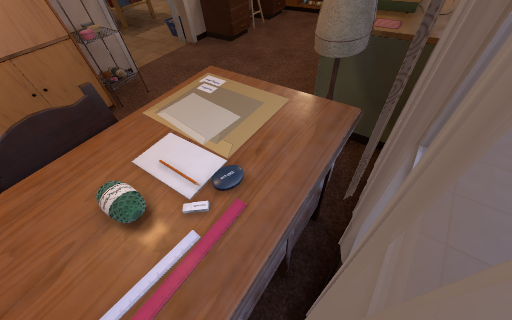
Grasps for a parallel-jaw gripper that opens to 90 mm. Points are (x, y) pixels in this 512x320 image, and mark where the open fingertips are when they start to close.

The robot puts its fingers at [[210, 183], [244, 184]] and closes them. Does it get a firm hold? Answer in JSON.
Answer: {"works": true}

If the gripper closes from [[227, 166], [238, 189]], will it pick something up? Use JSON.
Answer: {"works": true}

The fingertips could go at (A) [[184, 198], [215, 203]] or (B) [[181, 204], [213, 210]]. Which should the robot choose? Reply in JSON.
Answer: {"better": "B", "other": "slips"}

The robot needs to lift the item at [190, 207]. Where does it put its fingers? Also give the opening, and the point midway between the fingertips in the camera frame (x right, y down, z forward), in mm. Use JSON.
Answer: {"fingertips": [[195, 216], [197, 200]], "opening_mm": 43, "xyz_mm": [-145, 117, 532]}

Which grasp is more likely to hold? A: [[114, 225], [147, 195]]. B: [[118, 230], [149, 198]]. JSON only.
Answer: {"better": "A", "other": "slips"}

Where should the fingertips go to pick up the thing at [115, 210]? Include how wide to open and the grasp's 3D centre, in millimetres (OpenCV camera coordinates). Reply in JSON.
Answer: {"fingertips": [[103, 216], [137, 188]], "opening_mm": 90, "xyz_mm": [-319, 99, 518]}

